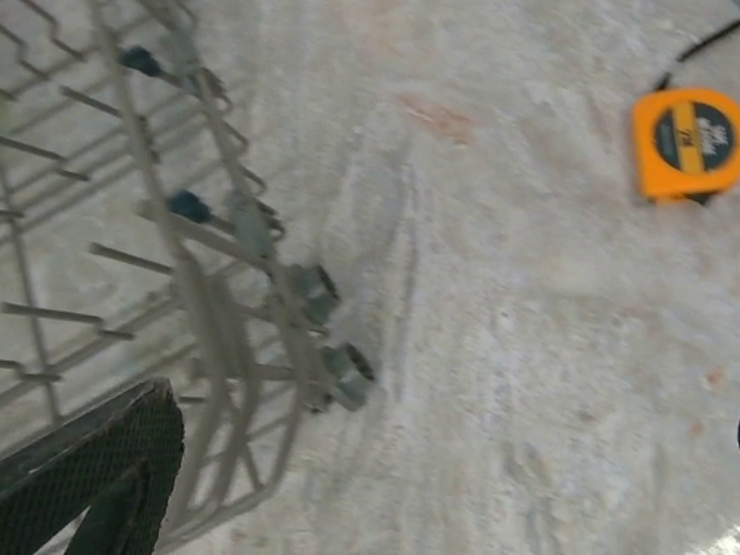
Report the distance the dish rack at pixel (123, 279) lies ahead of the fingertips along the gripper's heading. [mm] Estimated 221 mm.
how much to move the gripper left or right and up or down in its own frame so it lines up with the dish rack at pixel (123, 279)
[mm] The gripper should go 202 mm to the left and 124 mm down.
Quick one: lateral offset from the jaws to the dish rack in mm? Estimate: 202 mm to the left.
